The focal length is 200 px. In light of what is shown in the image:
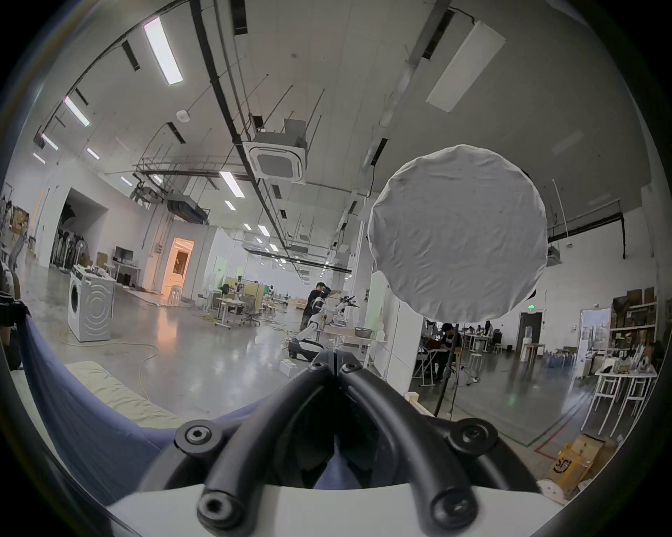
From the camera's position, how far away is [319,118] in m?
3.749

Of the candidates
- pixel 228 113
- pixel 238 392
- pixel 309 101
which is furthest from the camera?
pixel 309 101

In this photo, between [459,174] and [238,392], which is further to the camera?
[238,392]

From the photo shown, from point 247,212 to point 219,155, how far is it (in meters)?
2.573

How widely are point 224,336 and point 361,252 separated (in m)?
4.434

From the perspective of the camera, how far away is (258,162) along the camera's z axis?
112.26 inches

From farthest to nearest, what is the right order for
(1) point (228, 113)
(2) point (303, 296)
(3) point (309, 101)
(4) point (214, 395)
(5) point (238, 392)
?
1. (2) point (303, 296)
2. (3) point (309, 101)
3. (1) point (228, 113)
4. (5) point (238, 392)
5. (4) point (214, 395)

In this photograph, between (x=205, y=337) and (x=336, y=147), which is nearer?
(x=205, y=337)

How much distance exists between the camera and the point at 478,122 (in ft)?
8.721

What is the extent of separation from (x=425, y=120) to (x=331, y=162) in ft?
9.624

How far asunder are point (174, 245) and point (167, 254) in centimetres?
41.0

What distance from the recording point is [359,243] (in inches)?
247.32

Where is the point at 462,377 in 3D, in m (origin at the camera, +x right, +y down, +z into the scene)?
(2.795, 2.422, 3.386)

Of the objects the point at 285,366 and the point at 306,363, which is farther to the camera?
the point at 306,363

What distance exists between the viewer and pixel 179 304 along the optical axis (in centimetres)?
509.9

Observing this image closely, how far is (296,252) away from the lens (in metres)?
7.430

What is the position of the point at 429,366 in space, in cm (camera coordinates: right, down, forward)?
(182.8, 192.2, 331.4)

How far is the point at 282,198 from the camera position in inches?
291.36

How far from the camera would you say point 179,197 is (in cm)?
475.5

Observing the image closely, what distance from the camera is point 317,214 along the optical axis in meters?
7.878

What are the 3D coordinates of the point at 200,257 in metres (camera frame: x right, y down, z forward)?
(-4.715, -0.375, 5.866)

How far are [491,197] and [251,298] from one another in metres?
6.324

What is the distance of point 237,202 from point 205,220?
4.472 ft
